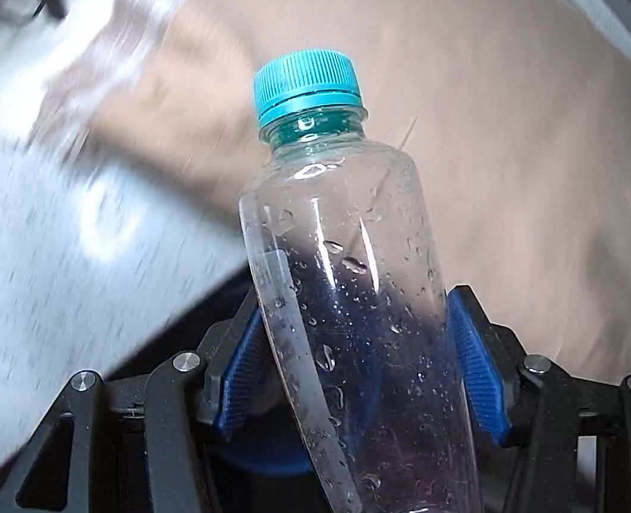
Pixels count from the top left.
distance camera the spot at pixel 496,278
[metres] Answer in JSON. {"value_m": 0.199}
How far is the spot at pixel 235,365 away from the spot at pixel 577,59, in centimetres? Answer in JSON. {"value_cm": 47.8}
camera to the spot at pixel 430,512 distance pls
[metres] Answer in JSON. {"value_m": 0.086}
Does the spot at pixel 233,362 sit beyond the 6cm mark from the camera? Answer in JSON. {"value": true}
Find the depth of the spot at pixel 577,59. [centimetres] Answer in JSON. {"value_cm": 31.3}
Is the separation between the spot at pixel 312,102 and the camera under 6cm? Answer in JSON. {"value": false}
